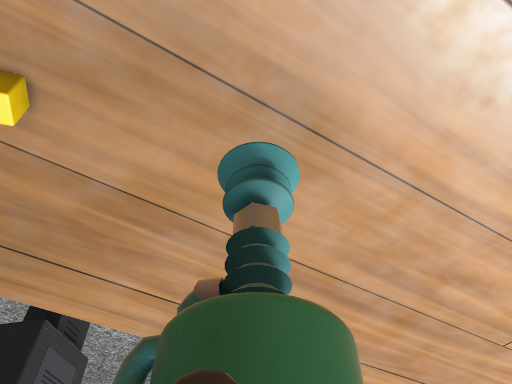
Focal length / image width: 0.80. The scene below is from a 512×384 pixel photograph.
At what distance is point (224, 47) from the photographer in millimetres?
274

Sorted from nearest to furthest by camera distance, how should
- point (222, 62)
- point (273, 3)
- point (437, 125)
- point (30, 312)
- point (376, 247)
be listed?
point (273, 3) < point (222, 62) < point (437, 125) < point (376, 247) < point (30, 312)

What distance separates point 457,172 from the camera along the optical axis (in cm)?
34.5

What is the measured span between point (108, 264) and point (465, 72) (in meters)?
0.373

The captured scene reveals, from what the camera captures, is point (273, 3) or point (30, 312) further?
point (30, 312)

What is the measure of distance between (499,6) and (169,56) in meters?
0.212

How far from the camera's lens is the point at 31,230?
400mm

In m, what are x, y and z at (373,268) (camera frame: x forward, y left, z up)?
(0.435, -0.124, -0.081)

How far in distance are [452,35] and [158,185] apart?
25.1 cm

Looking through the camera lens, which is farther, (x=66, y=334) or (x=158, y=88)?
(x=66, y=334)

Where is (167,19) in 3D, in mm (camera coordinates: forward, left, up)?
(262, 57, 110)

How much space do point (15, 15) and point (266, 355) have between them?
0.942 ft

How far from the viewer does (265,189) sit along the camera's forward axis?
0.357 ft

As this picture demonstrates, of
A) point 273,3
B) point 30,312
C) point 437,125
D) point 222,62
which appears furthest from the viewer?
point 30,312

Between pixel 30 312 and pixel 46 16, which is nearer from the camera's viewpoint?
pixel 46 16

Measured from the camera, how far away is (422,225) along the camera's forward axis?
389 mm

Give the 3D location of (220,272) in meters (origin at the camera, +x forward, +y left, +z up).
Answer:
(0.443, 0.038, -0.087)

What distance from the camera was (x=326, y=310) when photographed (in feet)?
0.242

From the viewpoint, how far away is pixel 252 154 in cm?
11.6

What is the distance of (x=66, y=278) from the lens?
453mm

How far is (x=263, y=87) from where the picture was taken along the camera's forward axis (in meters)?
0.294

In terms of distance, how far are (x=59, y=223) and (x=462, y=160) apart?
366 millimetres

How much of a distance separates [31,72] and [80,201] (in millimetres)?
125
